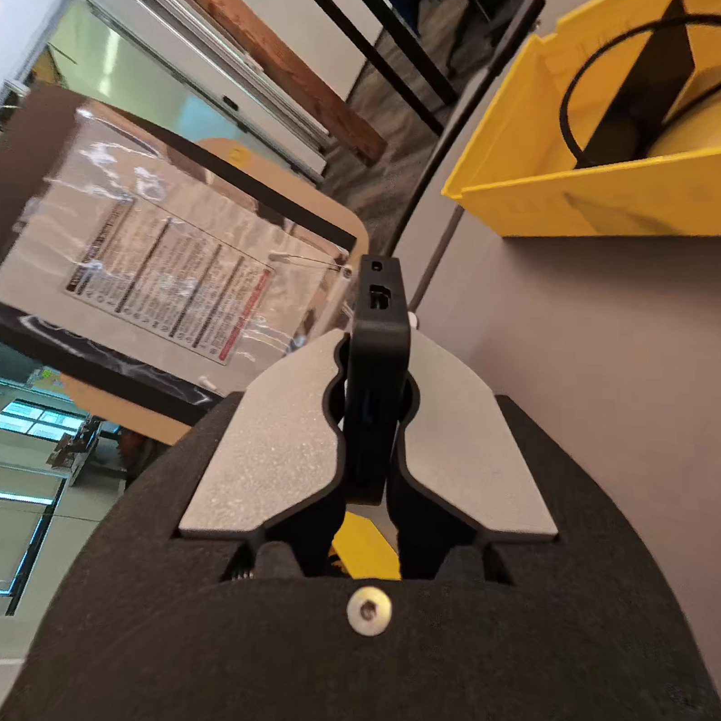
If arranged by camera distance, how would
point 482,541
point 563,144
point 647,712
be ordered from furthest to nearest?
1. point 563,144
2. point 482,541
3. point 647,712

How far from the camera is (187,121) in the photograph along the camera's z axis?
3.859 m

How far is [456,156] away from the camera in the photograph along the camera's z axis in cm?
63.2

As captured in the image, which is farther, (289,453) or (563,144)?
(563,144)

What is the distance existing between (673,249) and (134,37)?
4.538 m

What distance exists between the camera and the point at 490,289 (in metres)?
0.439

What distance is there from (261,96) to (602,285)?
500.5 cm

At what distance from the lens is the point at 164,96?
364.9 centimetres

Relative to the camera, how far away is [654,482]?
244 mm

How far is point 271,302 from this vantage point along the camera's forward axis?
0.432 m

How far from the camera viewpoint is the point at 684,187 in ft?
0.778

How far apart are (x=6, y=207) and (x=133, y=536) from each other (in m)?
0.532

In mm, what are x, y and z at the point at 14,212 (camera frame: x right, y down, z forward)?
(-373, -161, 407)

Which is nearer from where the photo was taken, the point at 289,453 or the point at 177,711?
the point at 177,711

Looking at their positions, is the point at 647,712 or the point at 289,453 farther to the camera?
the point at 289,453

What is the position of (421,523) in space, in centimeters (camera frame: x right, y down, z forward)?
(1.2, 3.1, 7.0)

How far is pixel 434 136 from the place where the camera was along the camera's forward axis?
238.4 centimetres

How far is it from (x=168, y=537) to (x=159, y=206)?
1.425 feet

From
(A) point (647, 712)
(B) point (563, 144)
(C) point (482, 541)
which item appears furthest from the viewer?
(B) point (563, 144)

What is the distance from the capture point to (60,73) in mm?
3932

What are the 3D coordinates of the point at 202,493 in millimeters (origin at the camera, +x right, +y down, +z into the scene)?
(-29, 25, 70)

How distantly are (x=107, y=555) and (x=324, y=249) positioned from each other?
0.415 m

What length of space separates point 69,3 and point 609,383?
4.641 metres
